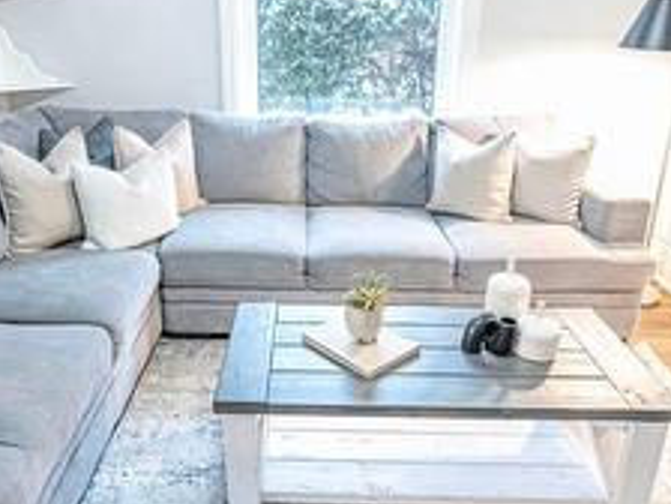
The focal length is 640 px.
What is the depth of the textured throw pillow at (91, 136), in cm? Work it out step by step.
Edge pixels: (38, 134), (115, 143)
Actual span ≈ 35.2 cm
Span in pixels = √((115 − 38)² + (143 − 134)²) = 78 px
Depth = focal length × actual span ÷ span in pixels = 640 × 35.2 ÷ 78 = 288.8 cm
